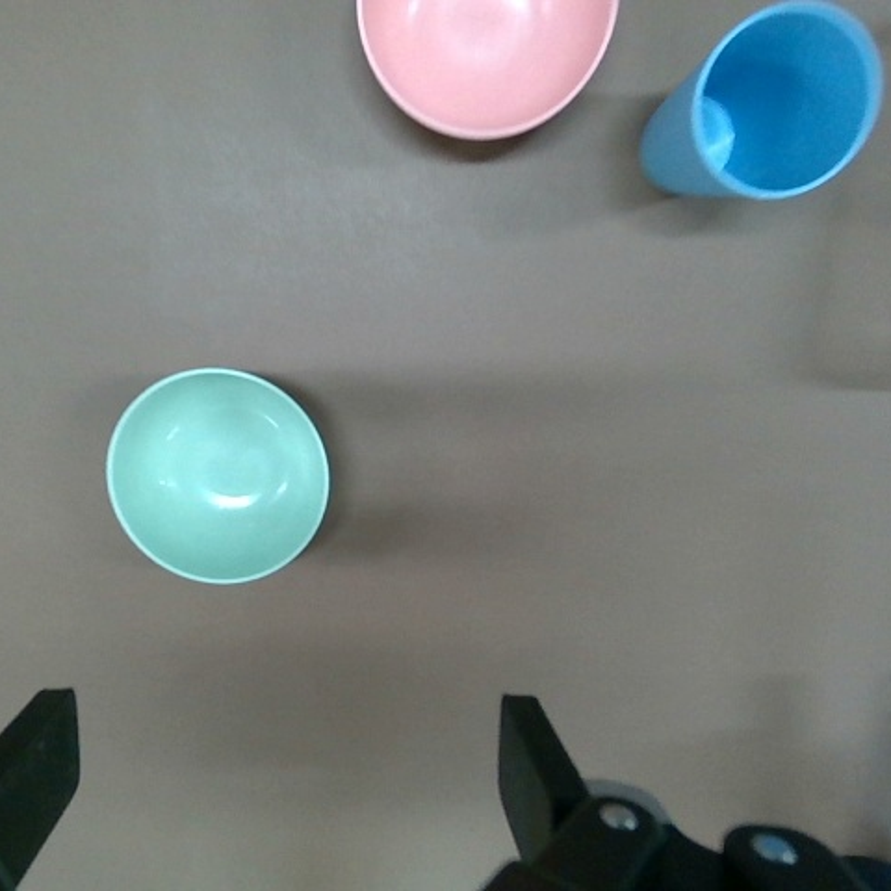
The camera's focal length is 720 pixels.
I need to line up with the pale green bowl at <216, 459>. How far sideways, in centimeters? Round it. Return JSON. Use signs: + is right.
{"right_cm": -7}
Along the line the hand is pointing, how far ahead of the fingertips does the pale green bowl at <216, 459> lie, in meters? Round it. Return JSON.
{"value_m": 0.32}
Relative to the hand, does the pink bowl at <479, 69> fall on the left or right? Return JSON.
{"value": "right"}
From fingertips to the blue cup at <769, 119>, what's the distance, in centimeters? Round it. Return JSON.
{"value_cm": 41}
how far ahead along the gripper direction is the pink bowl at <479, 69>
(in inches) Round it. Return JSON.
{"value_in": 11}
